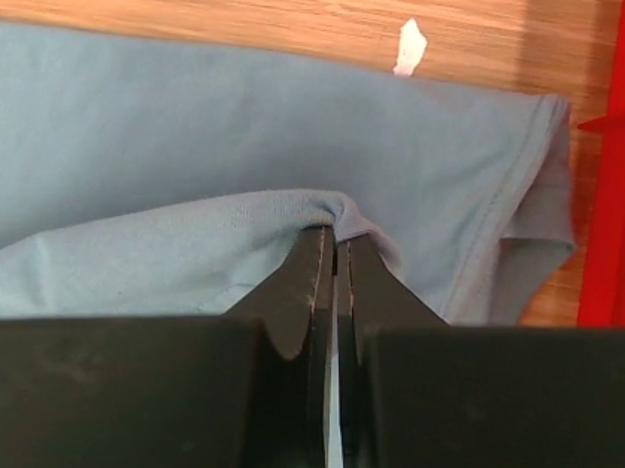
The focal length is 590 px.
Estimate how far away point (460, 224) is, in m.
0.218
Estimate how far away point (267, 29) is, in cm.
22.7
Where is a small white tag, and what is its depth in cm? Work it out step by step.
Pixel: (412, 45)
Edge pixels: (406, 75), (416, 23)
Size in the image = sqrt((416 - 406)^2 + (75 - 23)^2) = 53 px
Physical size: about 2.1 cm
Distance = focal length * physical size / size in the image = 590 * 2.1 / 53 = 23.4 cm
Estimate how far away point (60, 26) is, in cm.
22.7
